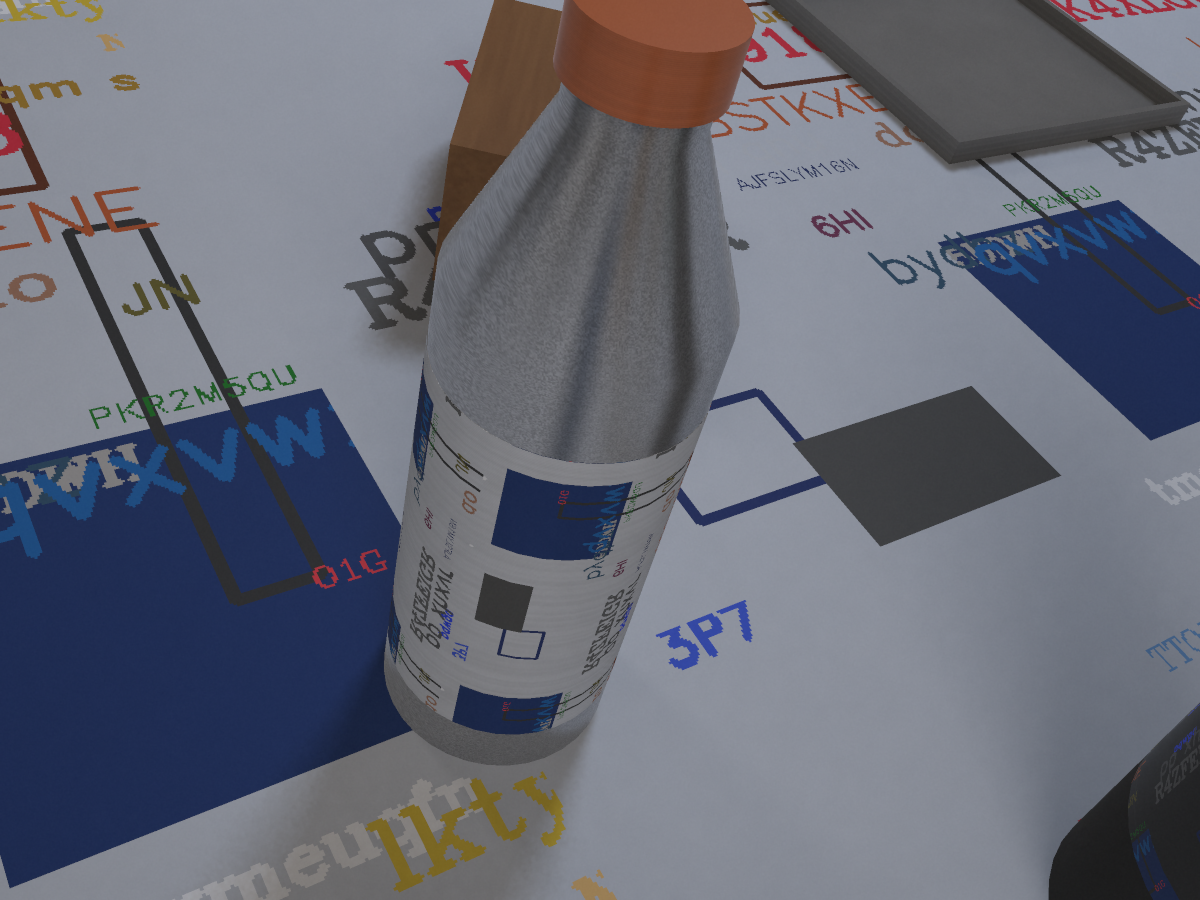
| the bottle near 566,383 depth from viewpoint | 21 centimeters. |
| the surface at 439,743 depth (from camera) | 30 centimeters. |
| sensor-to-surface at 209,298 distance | 40 centimeters. |
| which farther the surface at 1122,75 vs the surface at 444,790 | The surface at 1122,75. |
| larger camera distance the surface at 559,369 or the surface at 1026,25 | The surface at 1026,25. |
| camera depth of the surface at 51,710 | 29 centimeters. |
